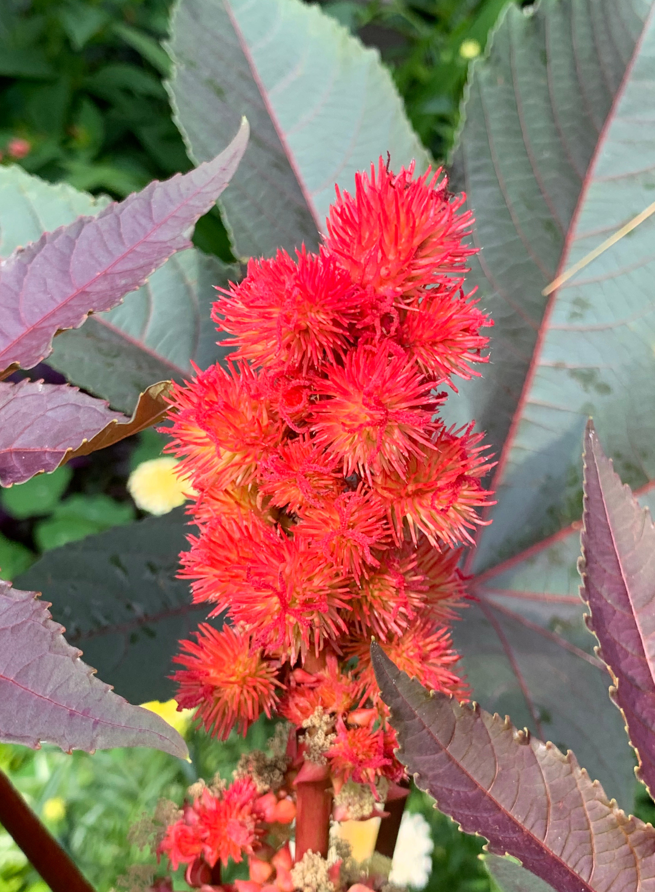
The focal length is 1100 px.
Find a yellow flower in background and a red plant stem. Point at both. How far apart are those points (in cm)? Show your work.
Yellow flower in background: pixel (158, 485), depth: about 40.0 cm
Red plant stem: pixel (312, 817), depth: about 22.1 cm
Offset across the image: about 8.4 cm
Depth offset = 40.0 - 22.1 = 17.9 cm
Straight-line distance = sqrt(offset across the image^2 + depth offset^2) = sqrt(8.4^2 + 17.9^2) = 19.8 cm
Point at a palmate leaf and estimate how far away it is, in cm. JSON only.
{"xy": [124, 602], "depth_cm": 27.3}
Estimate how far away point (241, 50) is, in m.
0.295
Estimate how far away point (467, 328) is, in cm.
20.1
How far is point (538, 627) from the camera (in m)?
0.290
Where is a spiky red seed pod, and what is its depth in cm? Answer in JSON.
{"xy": [268, 586], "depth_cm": 19.8}
